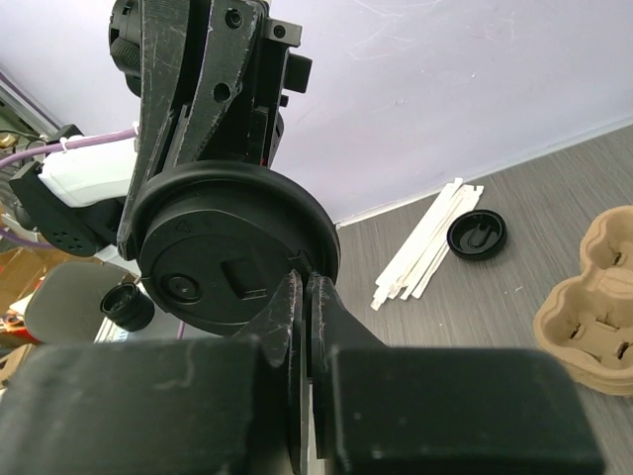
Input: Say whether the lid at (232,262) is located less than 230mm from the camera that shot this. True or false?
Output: True.
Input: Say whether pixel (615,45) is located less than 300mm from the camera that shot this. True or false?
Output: False.
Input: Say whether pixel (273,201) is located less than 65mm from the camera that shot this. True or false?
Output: False.
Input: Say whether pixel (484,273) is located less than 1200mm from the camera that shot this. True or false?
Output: True.
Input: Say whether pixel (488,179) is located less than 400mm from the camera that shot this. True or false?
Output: False.
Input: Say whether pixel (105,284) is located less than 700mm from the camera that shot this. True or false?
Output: False.
